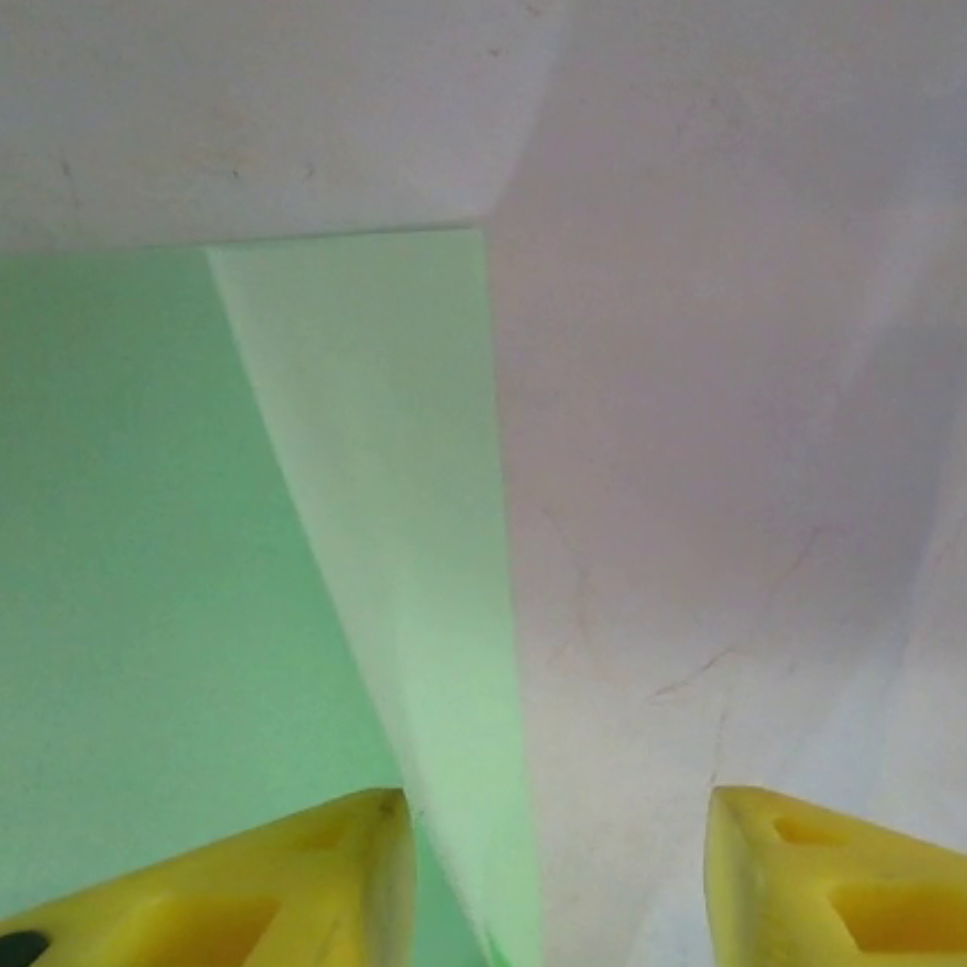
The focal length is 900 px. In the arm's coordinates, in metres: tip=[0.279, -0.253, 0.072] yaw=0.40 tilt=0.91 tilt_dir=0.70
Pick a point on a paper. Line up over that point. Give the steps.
Paper: pixel (85, 592)
Spot straight below the gripper: (255, 695)
Error right in the image ≈ -0.022 m
Error up in the image ≈ 0.020 m
Image right, in the arm's axes = (cos(yaw), sin(yaw)) = (cos(0.40), sin(0.40)) = (0.921, 0.389)
Image up, in the arm's axes = (-sin(yaw), cos(yaw)) = (-0.389, 0.921)
Move = error right × image right + error up × image up = -0.022 × (0.921, 0.389) + 0.020 × (-0.389, 0.921) = (-0.028, 0.010) m
Goal = tip + move = (0.279, -0.253) + (-0.028, 0.010) = (0.251, -0.243) m
Length of the move = √((-0.028)² + 0.010²) = 0.030 m
Lined up already (within 0.02 m)? 0.030 ≥ 0.02, so no
